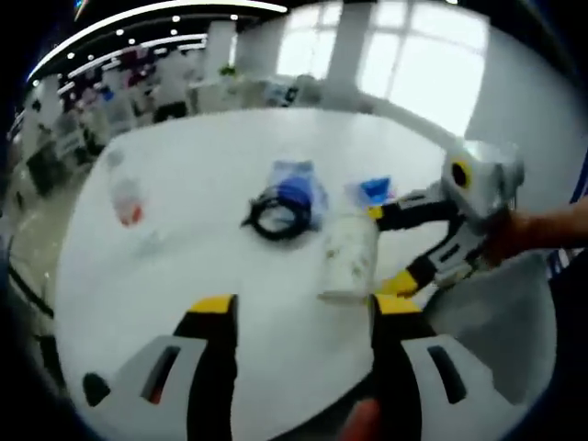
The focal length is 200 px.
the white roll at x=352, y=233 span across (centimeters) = 5
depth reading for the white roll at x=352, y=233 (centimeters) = 18
